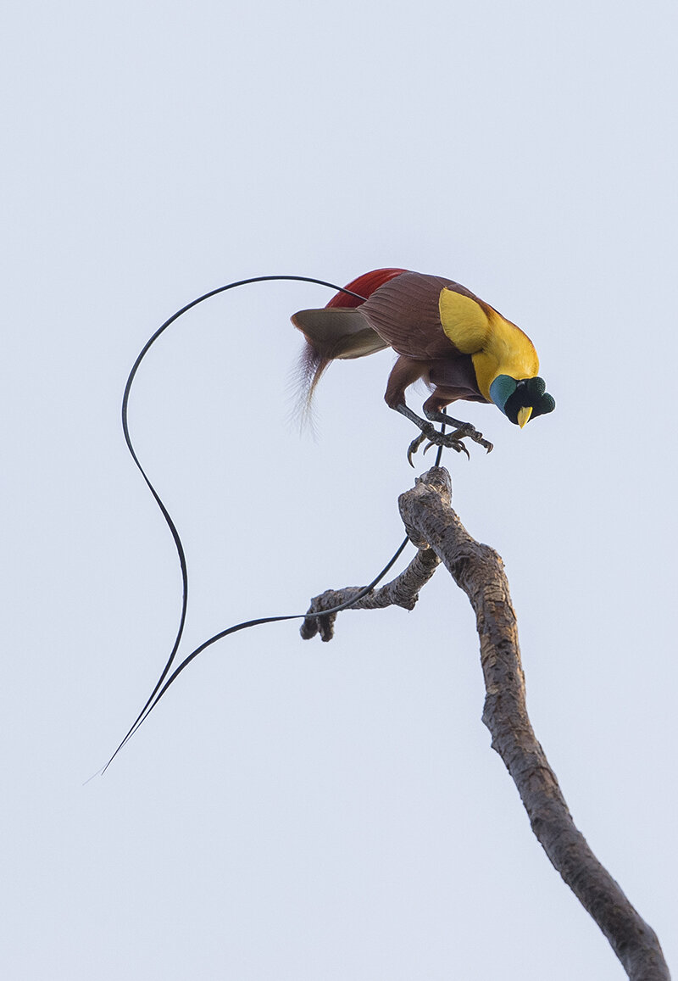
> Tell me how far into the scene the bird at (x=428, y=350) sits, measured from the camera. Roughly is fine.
About 1.4 m from the camera.
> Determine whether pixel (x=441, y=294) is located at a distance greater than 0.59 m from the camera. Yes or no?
Yes.
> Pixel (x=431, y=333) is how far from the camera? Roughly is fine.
About 1.4 m from the camera.
